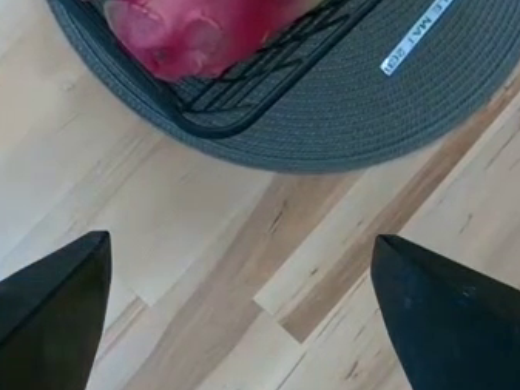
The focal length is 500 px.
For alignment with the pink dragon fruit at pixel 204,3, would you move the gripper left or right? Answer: left
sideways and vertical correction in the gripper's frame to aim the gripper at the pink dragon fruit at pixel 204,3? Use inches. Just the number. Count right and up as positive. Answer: -0.5, 1.9
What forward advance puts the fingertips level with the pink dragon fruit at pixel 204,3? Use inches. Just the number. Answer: 6.3
